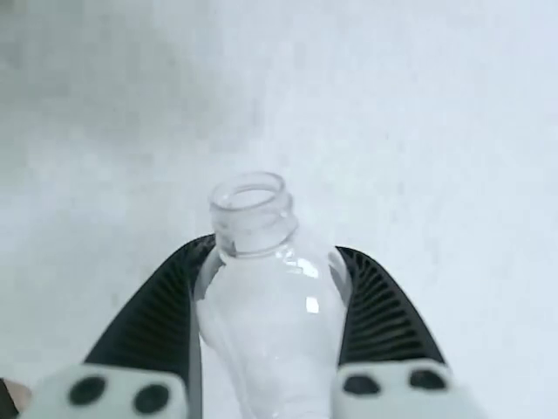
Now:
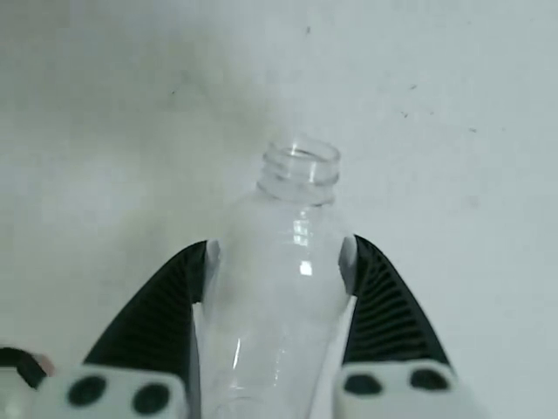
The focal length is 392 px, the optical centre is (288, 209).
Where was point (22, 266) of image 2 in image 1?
[39, 282]
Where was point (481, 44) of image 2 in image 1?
[472, 158]
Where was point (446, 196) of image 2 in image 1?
[431, 267]
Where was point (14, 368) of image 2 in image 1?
out of view
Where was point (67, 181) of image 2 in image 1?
[120, 204]
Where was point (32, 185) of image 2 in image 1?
[81, 202]
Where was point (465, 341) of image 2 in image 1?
hidden
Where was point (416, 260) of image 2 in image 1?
hidden
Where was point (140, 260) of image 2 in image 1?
hidden
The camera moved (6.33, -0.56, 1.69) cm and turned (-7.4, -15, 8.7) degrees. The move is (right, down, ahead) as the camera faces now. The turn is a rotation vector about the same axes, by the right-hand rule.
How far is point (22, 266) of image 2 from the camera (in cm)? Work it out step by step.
In image 1: (39, 282)
Lens distortion: small
With the camera's turn undone = (39, 282) rotated by (7.4, 15, -8.7) degrees = (176, 250)
Disparity in x = 176 − 22 = 154 px
Pixels from centre = 176 − 288 = -112 px
Depth = (focal length × move right − pixels from centre × move ahead) / disparity = (392 × 6.33 − (-112) × 1.69) / 154 = (2481.36 − (-189.28)) / 154 = 2670.64 / 154 = 17.3 cm
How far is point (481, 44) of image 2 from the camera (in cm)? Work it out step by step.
In image 1: (472, 158)
Lens distortion: small
With the camera's turn undone = (472, 158) rotated by (7.4, 15, -8.7) degrees = (611, 48)
Disparity in x = 611 − 481 = 130 px
Pixels from centre = 611 − 288 = 323 px
Depth = (focal length × move right − pixels from centre × move ahead) / disparity = (392 × 6.33 − 323 × 1.69) / 130 = (2481.36 − 545.87) / 130 = 1935.49 / 130 = 14.9 cm
